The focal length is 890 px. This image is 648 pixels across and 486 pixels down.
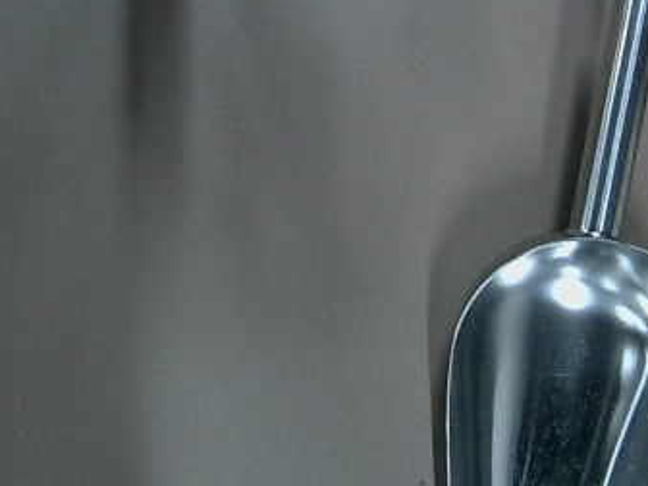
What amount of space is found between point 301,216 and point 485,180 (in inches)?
3.07

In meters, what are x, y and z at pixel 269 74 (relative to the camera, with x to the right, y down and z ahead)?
(-0.023, -0.069, 0.363)

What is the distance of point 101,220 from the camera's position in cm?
35.7

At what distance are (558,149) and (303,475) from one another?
171 millimetres

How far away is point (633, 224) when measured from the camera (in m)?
0.38

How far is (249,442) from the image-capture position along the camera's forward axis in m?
0.36

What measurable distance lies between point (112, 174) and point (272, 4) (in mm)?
96

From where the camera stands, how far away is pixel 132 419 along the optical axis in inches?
14.11

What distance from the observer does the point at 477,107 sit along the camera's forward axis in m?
0.37

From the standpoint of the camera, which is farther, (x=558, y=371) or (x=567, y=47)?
(x=567, y=47)

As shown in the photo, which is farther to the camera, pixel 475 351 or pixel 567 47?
pixel 567 47

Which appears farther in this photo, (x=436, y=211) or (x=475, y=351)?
(x=436, y=211)

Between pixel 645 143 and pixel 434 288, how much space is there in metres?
0.11

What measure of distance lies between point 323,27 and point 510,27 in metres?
0.08

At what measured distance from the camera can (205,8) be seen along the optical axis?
1.185 ft

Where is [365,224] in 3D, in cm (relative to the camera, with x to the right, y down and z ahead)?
(1.7, -0.8, 36.7)

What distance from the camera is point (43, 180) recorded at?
355 mm

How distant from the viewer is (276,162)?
364 mm

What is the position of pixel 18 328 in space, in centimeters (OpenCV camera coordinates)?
(-12.2, 3.4, 35.4)

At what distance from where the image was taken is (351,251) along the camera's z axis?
366 millimetres

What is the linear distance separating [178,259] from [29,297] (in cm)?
6.1
